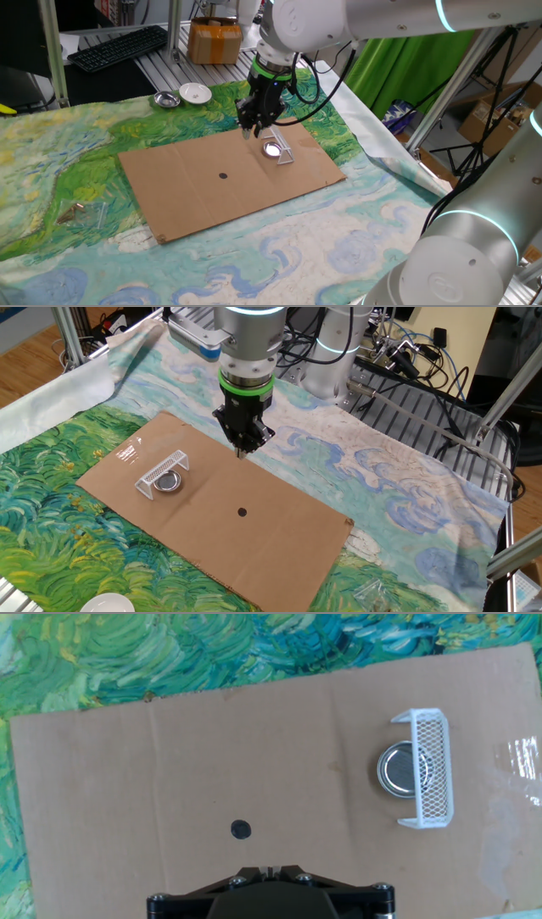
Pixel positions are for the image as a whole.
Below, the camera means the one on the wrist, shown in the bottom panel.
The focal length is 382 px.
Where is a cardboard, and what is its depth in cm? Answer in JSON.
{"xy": [212, 759], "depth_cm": 40.0}
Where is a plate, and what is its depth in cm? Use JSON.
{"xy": [402, 771], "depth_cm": 39.6}
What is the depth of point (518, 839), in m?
0.398
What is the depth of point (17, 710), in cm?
40.3
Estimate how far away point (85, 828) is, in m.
0.395
